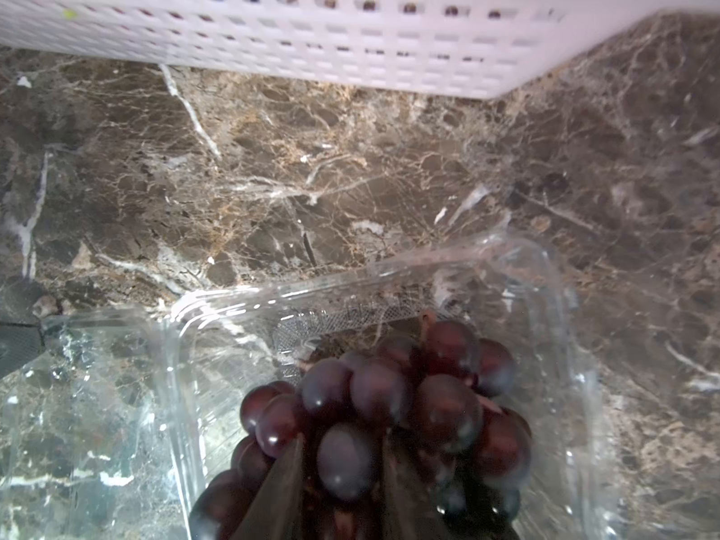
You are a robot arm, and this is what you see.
In the eye-in-hand camera, the up/down gap between the gripper's aim and the white basket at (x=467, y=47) is 10.5 centimetres up.
Relative to the end effector, the white basket falls on the right.
The approach-axis offset between the TCP and the white basket is 5.0 centimetres.
